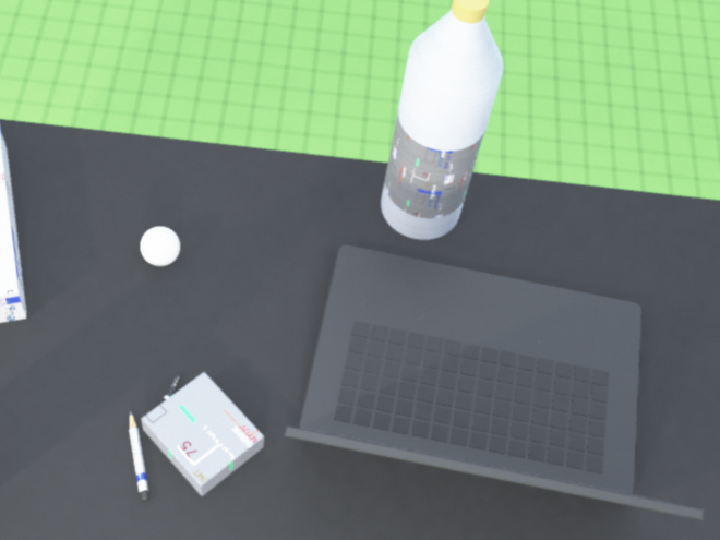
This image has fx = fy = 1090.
Query: How much larger is the depth of point <372, 11> than that of the bottle at <442, 119>? Reply in plain English.
Result: About 148.7 centimetres further away.
Query: Which is closer: the box at <203, 433>, point <550, 130>? Reply in plain English.
Result: the box at <203, 433>
Query: Depth of the ball at <159, 246> from the viewer? Reply in plain English.
Result: 109.9 centimetres or so.
Query: i need the depth for the pencil at <139, 460>
Reply in plain English.
Result: About 100.9 centimetres from the camera.
Query: Estimate how far from the lens point <366, 357> is. Reply in plain English.
Result: The camera is 108.3 centimetres from point <366, 357>.
Query: Would you say point <171, 459> sits under 200 centimetres away from the camera?
Result: Yes
Query: does the camera sit more than 50 centimetres from point <265, 515>
Result: Yes
